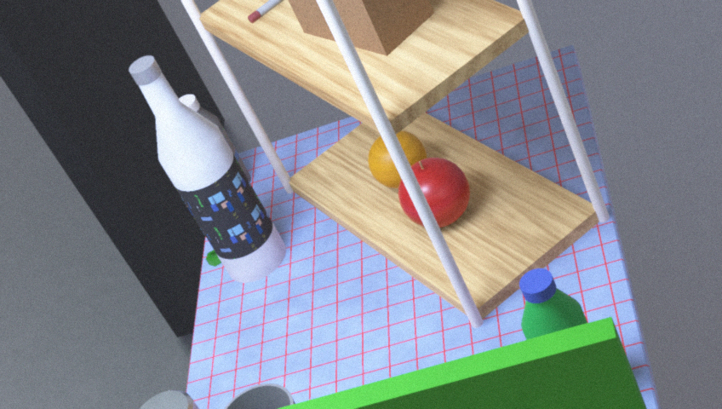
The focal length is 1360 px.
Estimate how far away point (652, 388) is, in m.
1.264
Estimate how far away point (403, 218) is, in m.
1.560
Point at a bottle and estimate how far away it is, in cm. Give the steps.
Position in the image: (210, 181)
Endpoints: (174, 184), (231, 150)
Apparent span = sqrt((231 - 174)**2 + (184 - 150)**2) = 66 px
True span ~ 7.4 cm
Distance from the camera = focal length * true span / apparent span = 1360 * 7.4 / 66 = 152.5 cm
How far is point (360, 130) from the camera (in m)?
1.723
